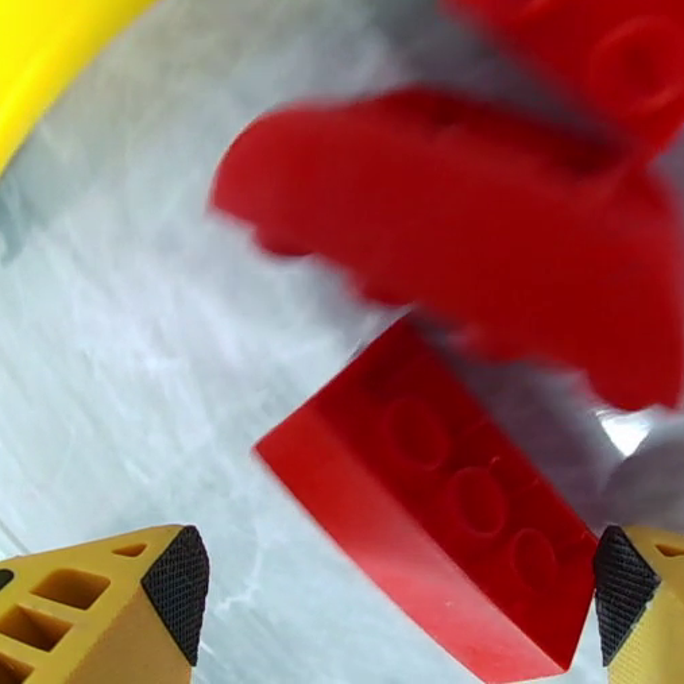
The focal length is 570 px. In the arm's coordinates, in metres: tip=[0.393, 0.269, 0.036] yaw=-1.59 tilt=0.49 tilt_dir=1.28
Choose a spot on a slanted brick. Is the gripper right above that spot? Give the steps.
Slanted brick: at (435, 525)
Spot straight below the gripper: (409, 560)
Error right in the image ≈ 0.006 m
Error up in the image ≈ 0.015 m
Image right, in the arm's axes = (cos(yaw), sin(yaw)) = (cos(-1.59), sin(-1.59)) = (-0.019, -1.000)
Image up, in the arm's axes = (-sin(yaw), cos(yaw)) = (1.000, -0.019)
Move = error right * image right + error up * image up = 0.006 * (-0.019, -1.000) + 0.015 * (1.000, -0.019) = (0.015, -0.006) m
Target = tip + move = (0.393, 0.269) + (0.015, -0.006) = (0.408, 0.263) m
Distance to move = sqrt(0.015^2 + (-0.006)^2) = 0.016 m
Lined up (within 0.02 m)? 0.016 < 0.02, so yes
